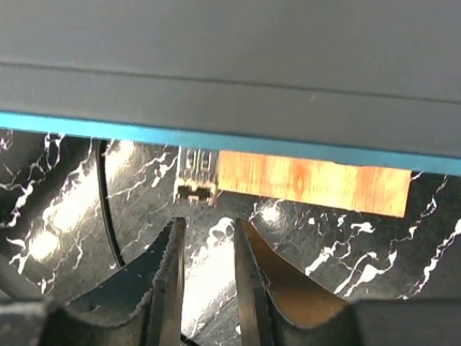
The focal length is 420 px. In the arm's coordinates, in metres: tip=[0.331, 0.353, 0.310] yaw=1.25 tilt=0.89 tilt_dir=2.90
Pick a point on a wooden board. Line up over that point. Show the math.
Wooden board: at (356, 189)
Spot straight below the gripper: (238, 195)
Offset right in the image ≈ 0.119 m
Offset up in the image ≈ 0.007 m
Image right, in the arm's axes = (cos(yaw), sin(yaw)) = (cos(1.25), sin(1.25)) = (0.315, 0.949)
Image up, in the arm's axes = (-sin(yaw), cos(yaw)) = (-0.949, 0.315)
Move = offset right · image right + offset up · image up = 0.119 · (0.315, 0.949) + 0.007 · (-0.949, 0.315) = (0.031, 0.115) m
Target = tip + move = (0.331, 0.353) + (0.031, 0.115) = (0.362, 0.468) m
Distance to move = √(0.031² + 0.115²) = 0.119 m
Lined up before moving (within 0.02 m)? 0.119 ≥ 0.02, so no
